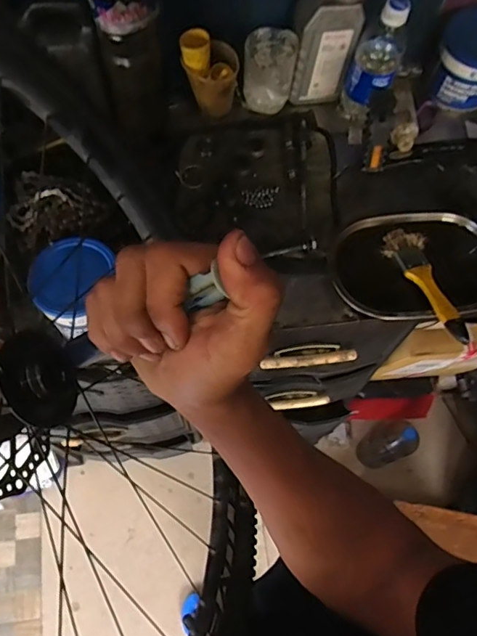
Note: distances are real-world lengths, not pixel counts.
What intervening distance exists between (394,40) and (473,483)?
1169 millimetres

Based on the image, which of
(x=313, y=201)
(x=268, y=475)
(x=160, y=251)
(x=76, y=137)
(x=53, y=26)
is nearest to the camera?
(x=160, y=251)

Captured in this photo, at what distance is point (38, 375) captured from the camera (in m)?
0.317

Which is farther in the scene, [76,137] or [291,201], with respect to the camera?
[291,201]

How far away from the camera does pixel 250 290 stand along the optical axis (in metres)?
0.227

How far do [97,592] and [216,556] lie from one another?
98.5cm

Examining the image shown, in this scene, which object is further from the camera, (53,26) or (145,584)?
(145,584)

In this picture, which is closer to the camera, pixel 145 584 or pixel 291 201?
pixel 291 201

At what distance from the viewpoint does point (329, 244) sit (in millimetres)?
691

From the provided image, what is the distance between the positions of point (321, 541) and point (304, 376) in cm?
54.5

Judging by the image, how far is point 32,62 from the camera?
0.450m

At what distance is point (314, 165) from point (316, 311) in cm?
22.6

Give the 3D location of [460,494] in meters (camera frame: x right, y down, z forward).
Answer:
(0.606, 0.484, 1.398)

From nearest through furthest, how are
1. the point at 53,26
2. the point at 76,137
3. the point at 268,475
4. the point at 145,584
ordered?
1. the point at 268,475
2. the point at 76,137
3. the point at 53,26
4. the point at 145,584

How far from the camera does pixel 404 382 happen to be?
1.232 metres

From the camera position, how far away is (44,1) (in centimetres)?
61.3

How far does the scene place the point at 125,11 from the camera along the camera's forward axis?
0.580 m

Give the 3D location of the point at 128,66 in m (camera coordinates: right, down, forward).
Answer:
(-0.139, -0.315, 0.656)

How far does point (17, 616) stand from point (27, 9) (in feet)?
4.407

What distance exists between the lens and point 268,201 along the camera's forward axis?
0.730 metres

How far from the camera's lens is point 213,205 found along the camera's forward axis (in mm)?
717

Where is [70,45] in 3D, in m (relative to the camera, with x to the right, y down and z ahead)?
(-0.209, -0.335, 0.640)

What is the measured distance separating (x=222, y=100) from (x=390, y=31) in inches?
9.01
